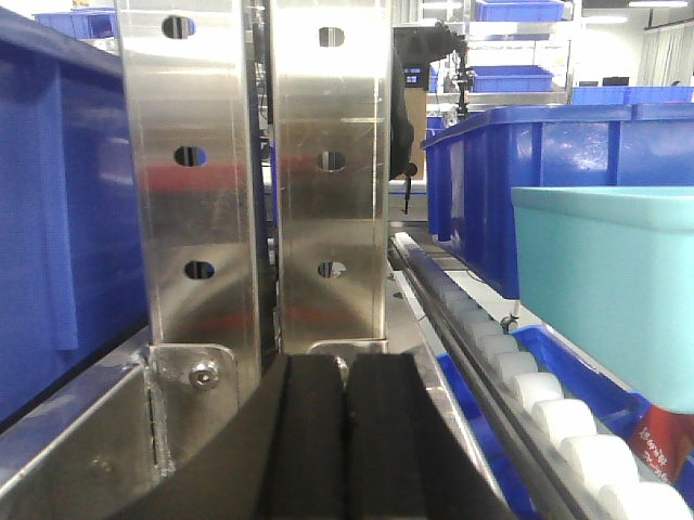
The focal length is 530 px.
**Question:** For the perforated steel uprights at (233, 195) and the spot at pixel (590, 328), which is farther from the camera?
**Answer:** spot at pixel (590, 328)

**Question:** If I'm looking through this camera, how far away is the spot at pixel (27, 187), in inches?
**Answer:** 9.7

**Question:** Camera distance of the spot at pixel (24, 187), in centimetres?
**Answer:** 24.5

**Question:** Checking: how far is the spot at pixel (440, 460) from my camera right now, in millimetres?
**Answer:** 80

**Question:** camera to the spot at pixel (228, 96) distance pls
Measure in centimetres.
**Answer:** 20.9

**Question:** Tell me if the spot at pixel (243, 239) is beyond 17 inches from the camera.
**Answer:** No

